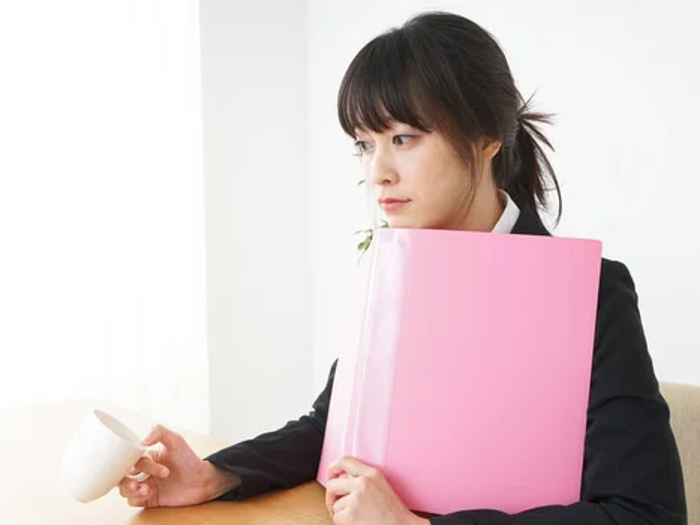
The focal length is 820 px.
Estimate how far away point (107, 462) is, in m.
0.816
